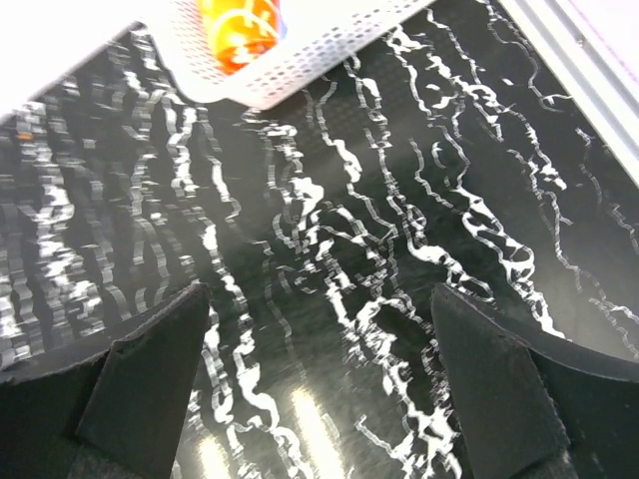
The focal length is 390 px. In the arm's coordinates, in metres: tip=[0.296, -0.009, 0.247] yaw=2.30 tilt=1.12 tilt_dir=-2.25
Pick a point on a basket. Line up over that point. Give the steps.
Basket: at (324, 34)
Going straight down, the gripper lands at: (401, 317)
Offset right in the picture ≈ -0.046 m
Offset up in the picture ≈ 0.256 m
Picture right, in the arm's axes = (cos(yaw), sin(yaw)) = (cos(2.30), sin(2.30)) = (-0.666, 0.746)
Picture up, in the arm's axes = (-sin(yaw), cos(yaw)) = (-0.746, -0.666)
Move = offset right · picture right + offset up · picture up = -0.046 · (-0.666, 0.746) + 0.256 · (-0.746, -0.666) = (-0.160, -0.205) m
Goal = tip + move = (0.296, -0.009) + (-0.160, -0.205) = (0.136, -0.214) m
Distance to move = √((-0.160)² + (-0.205)²) = 0.260 m
Lined up before the move (within 0.02 m)? 0.260 ≥ 0.02, so no
